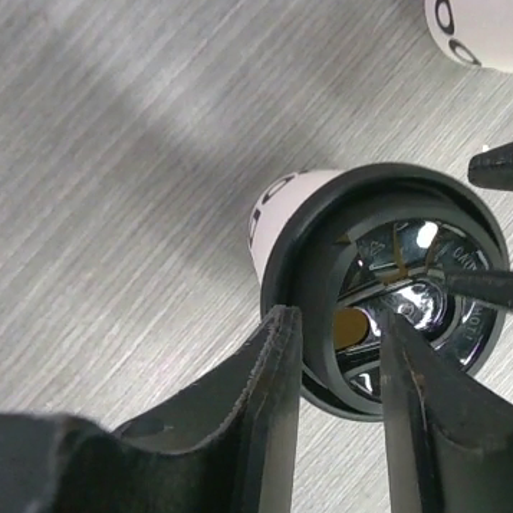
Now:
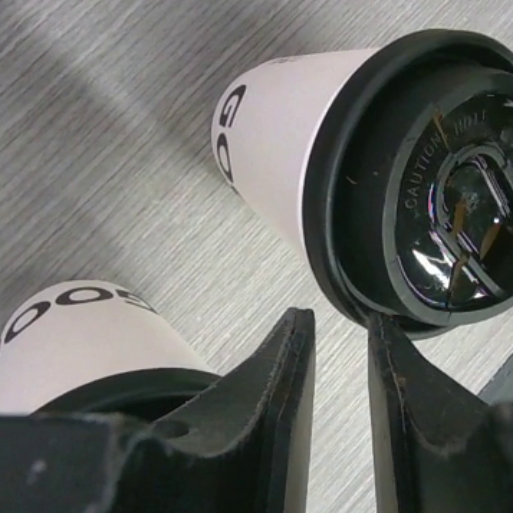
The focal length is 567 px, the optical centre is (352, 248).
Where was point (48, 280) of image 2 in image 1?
[283, 171]
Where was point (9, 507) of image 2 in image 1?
on the gripper
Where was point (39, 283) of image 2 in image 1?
[277, 173]
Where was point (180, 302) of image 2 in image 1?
hidden
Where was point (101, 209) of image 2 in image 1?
[323, 110]
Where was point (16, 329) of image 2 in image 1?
[271, 193]
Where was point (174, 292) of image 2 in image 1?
hidden
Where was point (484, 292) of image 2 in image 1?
moved
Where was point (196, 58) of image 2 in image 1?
out of view
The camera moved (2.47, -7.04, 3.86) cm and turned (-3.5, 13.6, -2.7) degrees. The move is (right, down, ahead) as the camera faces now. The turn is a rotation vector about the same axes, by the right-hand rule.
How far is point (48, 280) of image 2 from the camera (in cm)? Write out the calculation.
Same point in image 1: (283, 171)
Lens distortion: small
Without the rotation = (283, 171) rotated by (3.5, -13.6, 2.7) degrees = (143, 123)
Disparity in y = 123 - 280 = -157 px
Pixels from centre = 123 - 248 = -125 px
Depth = (focal length × move down - pixels from centre × move ahead) / disparity = (567 × (-7.04) - (-125) × 3.86) / (-157) = (-3991.68 - (-482.5)) / (-157) = -3509.18 / (-157) = 22.4 cm
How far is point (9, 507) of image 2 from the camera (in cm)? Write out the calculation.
Same point in image 1: it moves with the camera, so can't triangulate
Depth by eye ≈ 3.0 cm
